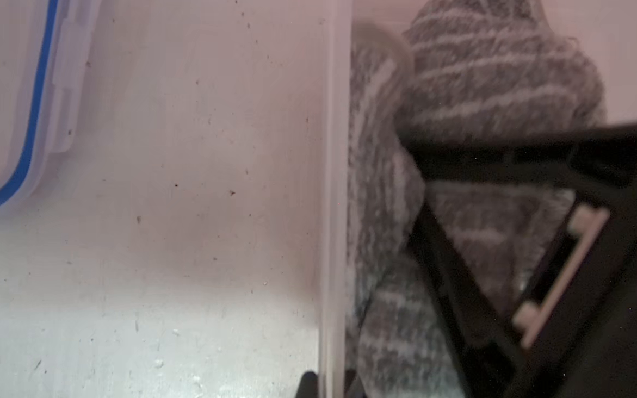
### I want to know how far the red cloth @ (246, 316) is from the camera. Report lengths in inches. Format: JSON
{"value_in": null}

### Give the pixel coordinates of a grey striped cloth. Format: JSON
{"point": [495, 54]}

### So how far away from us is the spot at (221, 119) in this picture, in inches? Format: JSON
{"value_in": 5.8}

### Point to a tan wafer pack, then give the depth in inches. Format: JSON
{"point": null, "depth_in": null}

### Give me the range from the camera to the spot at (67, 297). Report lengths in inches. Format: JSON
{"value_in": 5.3}

